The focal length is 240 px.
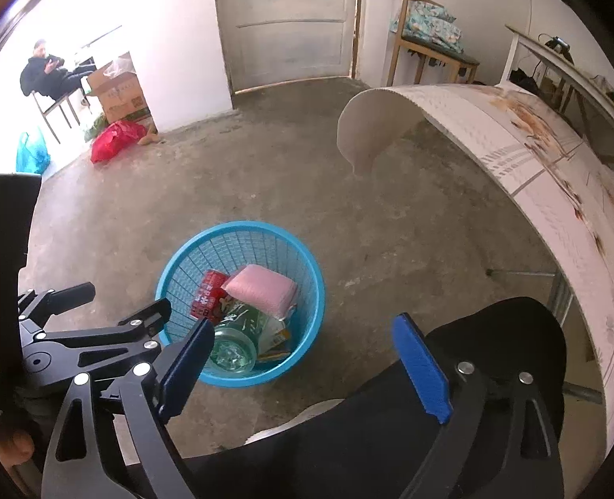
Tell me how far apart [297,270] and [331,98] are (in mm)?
1089

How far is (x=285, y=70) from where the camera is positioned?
1.151 m

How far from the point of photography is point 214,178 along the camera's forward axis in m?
0.745

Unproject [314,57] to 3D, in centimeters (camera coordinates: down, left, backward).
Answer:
(-115.8, -5.0, -113.1)

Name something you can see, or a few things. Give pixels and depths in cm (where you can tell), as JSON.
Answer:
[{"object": "basket", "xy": [305, 265], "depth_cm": 35.4}, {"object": "seated person", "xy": [48, 72]}, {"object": "white patterned cloth", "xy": [541, 183]}]

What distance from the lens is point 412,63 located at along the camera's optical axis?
1.042 m

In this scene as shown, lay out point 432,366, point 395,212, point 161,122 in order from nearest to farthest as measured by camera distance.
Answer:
1. point 432,366
2. point 395,212
3. point 161,122

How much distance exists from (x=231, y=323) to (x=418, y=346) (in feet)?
0.827

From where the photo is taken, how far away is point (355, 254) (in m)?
0.596

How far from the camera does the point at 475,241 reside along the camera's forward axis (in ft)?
2.054

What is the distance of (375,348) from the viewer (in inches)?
18.67

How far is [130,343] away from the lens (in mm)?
85

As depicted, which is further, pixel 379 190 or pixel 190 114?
pixel 190 114

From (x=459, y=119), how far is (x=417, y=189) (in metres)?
0.704

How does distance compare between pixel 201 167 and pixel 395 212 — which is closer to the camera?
pixel 395 212

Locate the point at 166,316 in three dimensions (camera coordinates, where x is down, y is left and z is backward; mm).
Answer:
(46, 96, -142)

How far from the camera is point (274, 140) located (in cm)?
85.9

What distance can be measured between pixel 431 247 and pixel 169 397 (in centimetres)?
67.8
